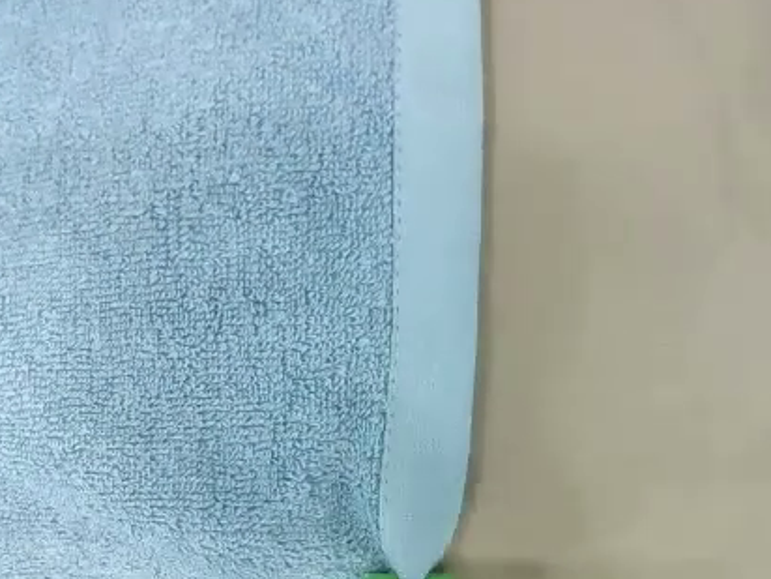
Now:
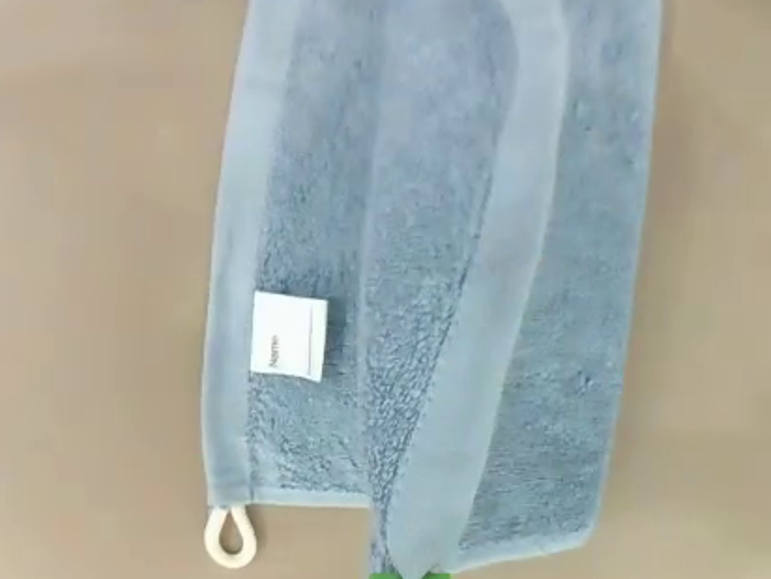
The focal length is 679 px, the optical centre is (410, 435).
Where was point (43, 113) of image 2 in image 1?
out of view
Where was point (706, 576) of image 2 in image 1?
out of view
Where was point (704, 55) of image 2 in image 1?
out of view
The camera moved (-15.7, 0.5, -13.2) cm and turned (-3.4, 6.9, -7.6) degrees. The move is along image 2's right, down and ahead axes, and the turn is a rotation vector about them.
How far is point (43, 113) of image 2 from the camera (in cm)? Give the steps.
Match in image 1: out of view, so can't triangulate
Estimated depth ~ 22.8 cm
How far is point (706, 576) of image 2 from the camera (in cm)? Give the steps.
Match in image 1: out of view, so can't triangulate
Estimated depth ~ 30.4 cm
